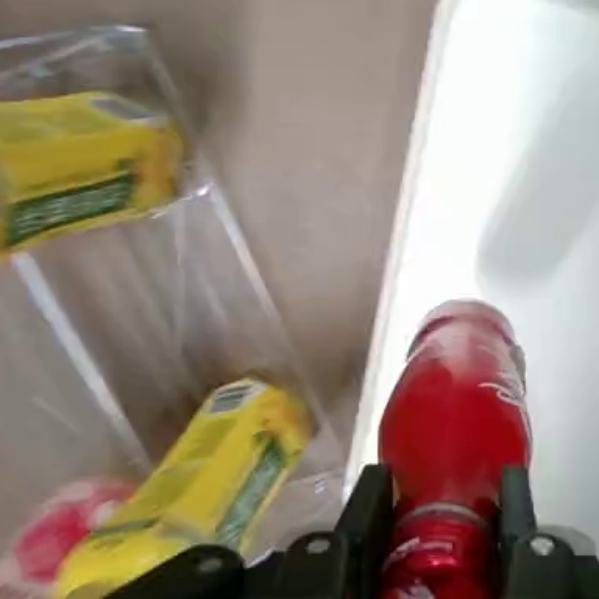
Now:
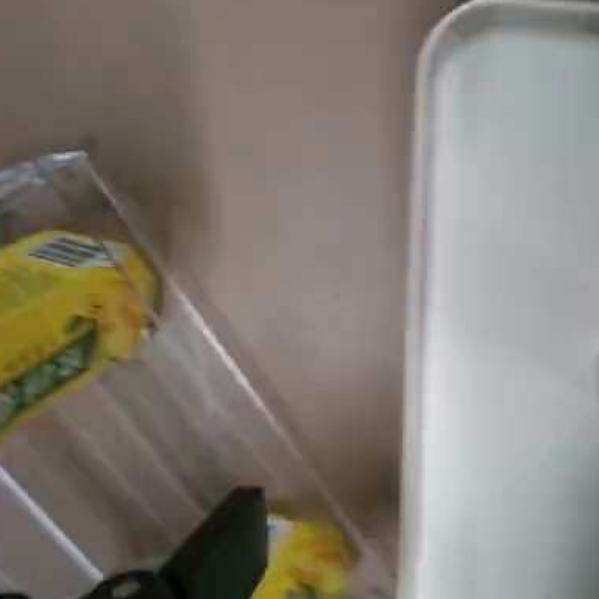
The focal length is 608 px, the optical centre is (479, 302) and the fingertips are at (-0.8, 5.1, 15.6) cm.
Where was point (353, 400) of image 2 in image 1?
[336, 290]
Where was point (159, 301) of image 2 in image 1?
[187, 170]
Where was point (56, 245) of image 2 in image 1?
[108, 103]
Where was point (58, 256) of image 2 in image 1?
[110, 110]
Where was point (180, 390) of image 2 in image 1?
[189, 255]
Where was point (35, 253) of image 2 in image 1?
[90, 103]
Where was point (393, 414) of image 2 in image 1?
[368, 307]
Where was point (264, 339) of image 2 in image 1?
[269, 221]
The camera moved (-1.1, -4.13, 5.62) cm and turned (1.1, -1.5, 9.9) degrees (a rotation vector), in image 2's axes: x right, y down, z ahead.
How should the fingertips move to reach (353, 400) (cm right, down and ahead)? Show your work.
Same point in image 1: (336, 290)
Lens distortion: small
Corrected for the turn = (336, 290) rotated by (-1.1, 1.5, -9.9) degrees = (354, 325)
Parallax in y = 325 − 400 = -75 px
Pixels from centre = 325 − 302 = 23 px
Depth = (focal length × move down − pixels from centre × move ahead) ÷ parallax = (608 × (-4.13) − 23 × 5.62) ÷ (-75) = (-2511.04 − 129.26) ÷ (-75) = -2640.3 ÷ (-75) = 35.2 cm
Right of the camera = (x − centre x) × depth ÷ focal length = (353 − 479) × 35.2 ÷ 608 = -7.3 cm
Down from the camera = (y − centre y) × depth ÷ focal length = (400 − 302) × 35.2 ÷ 608 = 5.7 cm
From the fingertips = (right, down, depth) − fingertips = (-7.3, 5.7, 35.2) − (-0.8, 5.1, 15.6) = (-6.5, 0.6, 19.6) cm
Between the fingers? no
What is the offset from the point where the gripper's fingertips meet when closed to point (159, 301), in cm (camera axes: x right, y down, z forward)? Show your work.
Same point in image 1: (187, 170)
Lens distortion: small
Corrected for the turn = (187, 170) rotated by (-1.1, 1.5, -9.9) degrees = (190, 234)
Parallax in y = 234 − 301 = -67 px
Pixels from centre = 234 − 302 = -68 px
Depth = (focal length × move down − pixels from centre × move ahead) ÷ parallax = (608 × (-4.13) − (-68) × 5.62) ÷ (-67) = (-2511.04 − (-382.16)) ÷ (-67) = -2128.88 ÷ (-67) = 31.8 cm
Right of the camera ≈ -16.9 cm
Down from the camera ≈ 0.0 cm
From the fingertips = (right, down, depth) − fingertips = (-16.9, 0.0, 31.8) − (-0.8, 5.1, 15.6) = (-16.1, -5.1, 16.2) cm
Between the fingers? no
